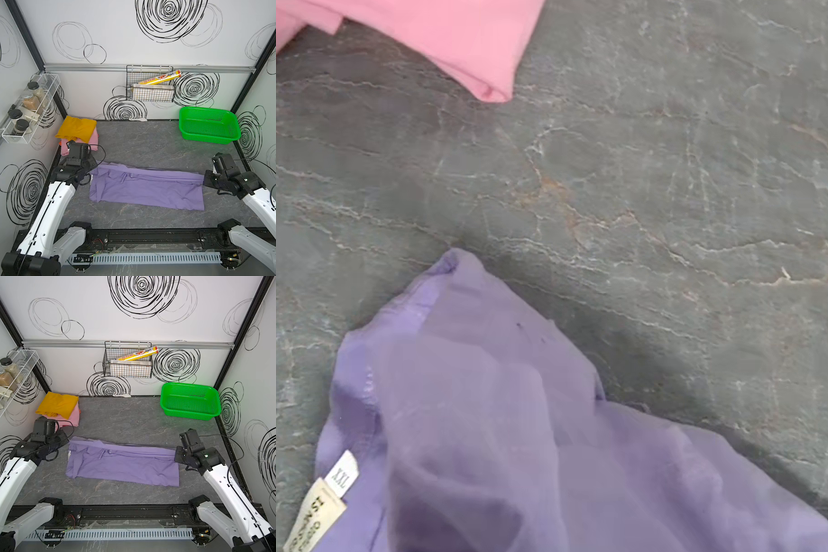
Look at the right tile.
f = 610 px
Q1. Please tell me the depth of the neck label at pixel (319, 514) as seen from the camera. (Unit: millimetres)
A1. 248 mm

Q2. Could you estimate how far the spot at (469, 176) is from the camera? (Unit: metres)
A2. 0.322 m

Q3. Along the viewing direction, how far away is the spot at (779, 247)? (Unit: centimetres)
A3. 36.8 cm

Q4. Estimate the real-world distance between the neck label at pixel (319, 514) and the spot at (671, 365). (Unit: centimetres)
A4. 18.7 cm

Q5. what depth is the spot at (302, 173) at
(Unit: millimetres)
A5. 298 mm

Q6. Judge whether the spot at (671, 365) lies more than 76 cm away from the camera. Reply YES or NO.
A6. NO

